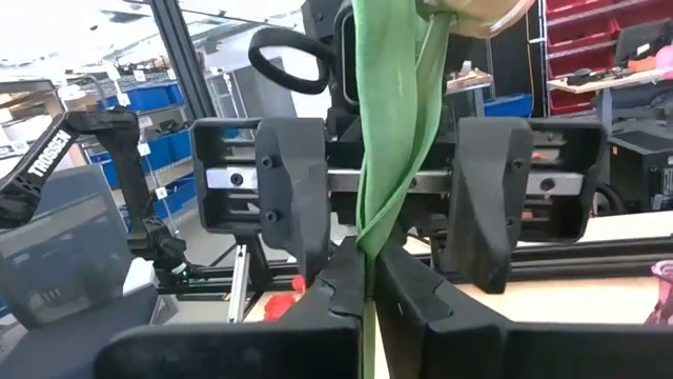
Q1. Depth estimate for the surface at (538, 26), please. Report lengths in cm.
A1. 355.2 cm.

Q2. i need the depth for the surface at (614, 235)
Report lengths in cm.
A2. 58.5 cm.

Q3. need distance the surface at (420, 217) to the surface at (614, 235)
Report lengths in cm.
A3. 61.1 cm.

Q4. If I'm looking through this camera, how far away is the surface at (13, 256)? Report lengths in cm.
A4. 136.6 cm.

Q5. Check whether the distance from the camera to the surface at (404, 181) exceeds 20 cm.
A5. Nope.

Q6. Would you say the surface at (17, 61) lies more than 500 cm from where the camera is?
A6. Nope.

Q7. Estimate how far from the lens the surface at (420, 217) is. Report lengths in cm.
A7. 16.6 cm.

